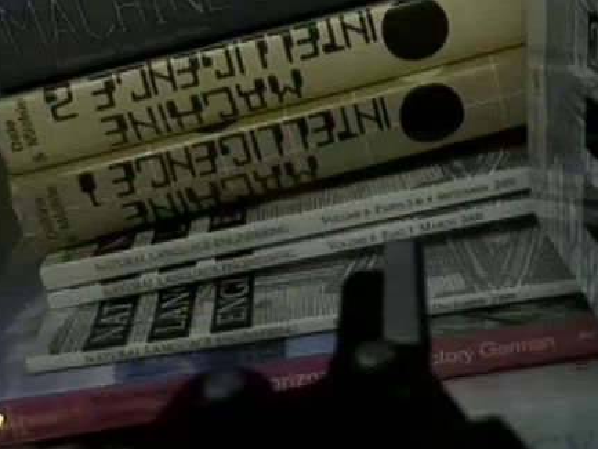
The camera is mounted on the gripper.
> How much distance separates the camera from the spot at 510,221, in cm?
35.1
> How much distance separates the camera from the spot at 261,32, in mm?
329
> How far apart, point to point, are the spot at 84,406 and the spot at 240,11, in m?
0.140
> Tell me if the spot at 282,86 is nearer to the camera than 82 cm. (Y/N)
Y
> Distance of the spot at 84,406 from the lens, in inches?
12.5
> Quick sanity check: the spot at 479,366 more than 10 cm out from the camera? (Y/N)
Y
